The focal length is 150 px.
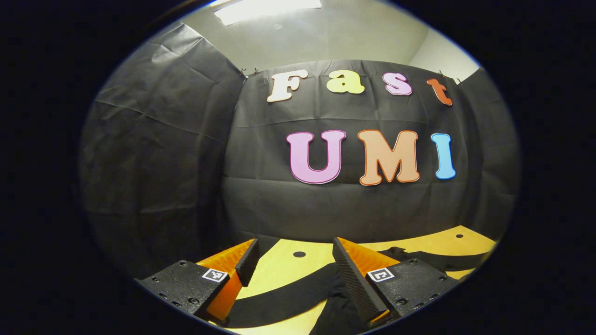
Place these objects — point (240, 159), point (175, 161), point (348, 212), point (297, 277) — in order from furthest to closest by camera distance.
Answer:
point (240, 159)
point (348, 212)
point (175, 161)
point (297, 277)

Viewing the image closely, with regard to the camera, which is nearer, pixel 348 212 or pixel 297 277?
pixel 297 277

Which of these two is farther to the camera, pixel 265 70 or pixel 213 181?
pixel 265 70

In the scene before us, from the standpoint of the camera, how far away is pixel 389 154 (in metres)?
0.690

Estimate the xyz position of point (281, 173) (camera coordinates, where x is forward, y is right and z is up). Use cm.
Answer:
(82.3, -9.1, -3.0)

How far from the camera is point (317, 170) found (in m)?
0.781

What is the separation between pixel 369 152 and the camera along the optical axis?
0.721 meters

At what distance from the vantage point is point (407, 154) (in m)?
0.661

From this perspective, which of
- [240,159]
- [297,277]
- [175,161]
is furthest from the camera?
[240,159]

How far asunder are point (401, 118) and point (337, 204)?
708mm

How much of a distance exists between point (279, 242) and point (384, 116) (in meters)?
0.997

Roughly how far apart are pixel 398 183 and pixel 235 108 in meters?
1.295

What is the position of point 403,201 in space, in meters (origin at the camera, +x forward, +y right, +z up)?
(0.625, 0.563, -0.195)

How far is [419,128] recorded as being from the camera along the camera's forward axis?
654 mm

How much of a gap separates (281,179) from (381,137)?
62.7 cm

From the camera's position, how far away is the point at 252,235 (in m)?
0.790

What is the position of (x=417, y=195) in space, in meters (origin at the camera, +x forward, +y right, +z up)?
(0.607, 0.656, -0.163)

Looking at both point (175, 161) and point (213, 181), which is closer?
point (175, 161)

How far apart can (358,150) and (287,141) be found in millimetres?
406

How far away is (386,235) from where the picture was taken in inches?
24.33

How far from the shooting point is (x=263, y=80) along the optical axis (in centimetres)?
104.2

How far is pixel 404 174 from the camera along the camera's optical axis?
2.131 feet

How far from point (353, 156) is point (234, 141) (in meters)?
0.792
